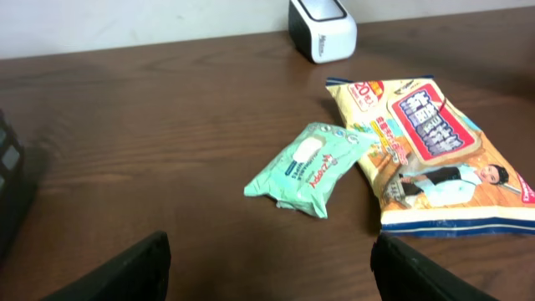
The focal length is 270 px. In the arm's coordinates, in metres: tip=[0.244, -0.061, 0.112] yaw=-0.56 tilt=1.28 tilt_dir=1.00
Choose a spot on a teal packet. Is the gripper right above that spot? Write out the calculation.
Teal packet: at (298, 179)
Going straight down, the gripper lands: below the picture
Offset right in the picture ≈ 0.029 m
Offset up in the picture ≈ 0.116 m
Picture right, in the arm's axes = (cos(yaw), sin(yaw)) = (cos(-0.56), sin(-0.56)) = (0.847, -0.531)
Picture up, in the arm's axes = (-sin(yaw), cos(yaw)) = (0.531, 0.847)
Move = offset right × picture right + offset up × picture up = 0.029 × (0.847, -0.531) + 0.116 × (0.531, 0.847) = (0.086, 0.083) m
Goal = tip + move = (0.244, -0.061) + (0.086, 0.083) = (0.330, 0.022) m
Length of the move = √(0.086² + 0.083²) = 0.120 m
Lined up (within 0.02 m)? 0.120 ≥ 0.02, so no
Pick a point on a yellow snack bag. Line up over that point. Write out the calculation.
Yellow snack bag: at (452, 191)
Going straight down, the gripper lands: below the picture
Offset right in the picture ≈ 0.144 m
Offset up in the picture ≈ 0.084 m
Picture right, in the arm's axes = (cos(yaw), sin(yaw)) = (cos(-0.56), sin(-0.56)) = (0.847, -0.531)
Picture up, in the arm's axes = (-sin(yaw), cos(yaw)) = (0.531, 0.847)
Move = offset right × picture right + offset up × picture up = 0.144 × (0.847, -0.531) + 0.084 × (0.531, 0.847) = (0.167, -0.005) m
Goal = tip + move = (0.244, -0.061) + (0.167, -0.005) = (0.411, -0.066) m
Length of the move = √(0.167² + (-0.005)²) = 0.167 m
Already lined up (within 0.02 m)? 0.167 ≥ 0.02, so no
